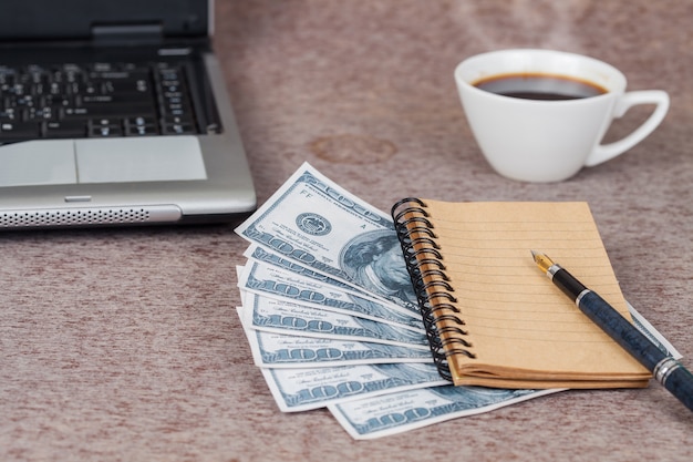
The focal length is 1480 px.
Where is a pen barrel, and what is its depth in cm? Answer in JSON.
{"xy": [621, 330], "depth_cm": 68.4}
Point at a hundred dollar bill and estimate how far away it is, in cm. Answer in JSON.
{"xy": [447, 400], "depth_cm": 67.1}
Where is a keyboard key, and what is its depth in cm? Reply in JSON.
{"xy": [64, 129], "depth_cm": 86.0}
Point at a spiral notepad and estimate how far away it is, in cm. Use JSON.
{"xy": [512, 294], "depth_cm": 72.0}
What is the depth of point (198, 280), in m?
0.767
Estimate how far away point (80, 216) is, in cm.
78.1
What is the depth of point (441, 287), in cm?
71.8
